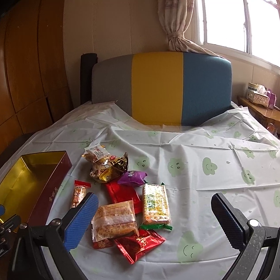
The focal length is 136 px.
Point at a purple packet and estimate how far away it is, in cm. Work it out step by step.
Position in the image: (132, 177)
Endpoints: (121, 176), (145, 180)
Size in the image = √((145 − 121)² + (180 − 176)²) = 24 px
Physical size ≈ 5.2 cm
Depth = focal length × physical size / size in the image = 136 × 5.2 / 24 = 29.5 cm
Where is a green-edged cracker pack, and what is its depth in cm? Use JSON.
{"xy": [156, 205], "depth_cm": 24.8}
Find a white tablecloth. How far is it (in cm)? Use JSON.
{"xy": [221, 175], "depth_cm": 33.1}
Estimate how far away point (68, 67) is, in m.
1.078
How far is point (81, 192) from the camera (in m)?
0.260
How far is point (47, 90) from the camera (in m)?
0.913
